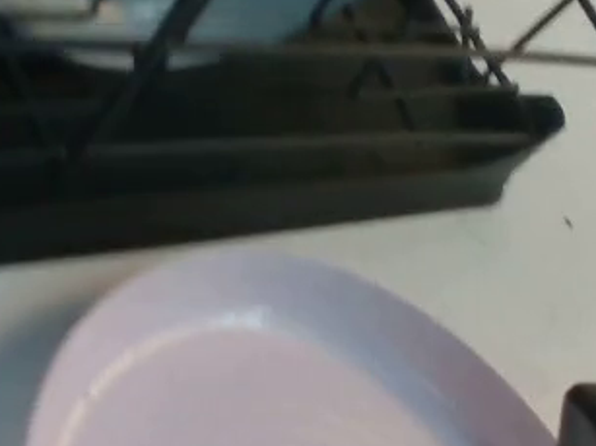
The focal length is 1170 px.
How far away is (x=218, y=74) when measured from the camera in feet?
1.283

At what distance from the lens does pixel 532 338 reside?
1.328ft

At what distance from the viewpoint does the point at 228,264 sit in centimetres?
34.0

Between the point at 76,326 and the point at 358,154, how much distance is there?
0.128 m

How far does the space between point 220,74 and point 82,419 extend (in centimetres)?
14.3

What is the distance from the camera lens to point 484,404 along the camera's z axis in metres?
0.355

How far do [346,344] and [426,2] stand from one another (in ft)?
0.586

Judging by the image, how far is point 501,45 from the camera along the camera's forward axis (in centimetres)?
51.6

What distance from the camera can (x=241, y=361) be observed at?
0.330 meters

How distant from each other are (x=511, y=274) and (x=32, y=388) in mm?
190

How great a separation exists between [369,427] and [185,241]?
7.7cm

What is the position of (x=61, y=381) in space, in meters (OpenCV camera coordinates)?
(-0.060, 0.040, 0.292)

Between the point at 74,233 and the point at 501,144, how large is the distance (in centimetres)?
17.3

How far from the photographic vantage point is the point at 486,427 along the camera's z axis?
0.352m

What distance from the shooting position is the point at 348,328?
35.6cm

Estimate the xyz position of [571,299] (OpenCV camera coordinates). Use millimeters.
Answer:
(97, 27, 428)

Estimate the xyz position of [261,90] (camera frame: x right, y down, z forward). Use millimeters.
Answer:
(-12, -45, 398)

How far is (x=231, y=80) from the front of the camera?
0.393 m
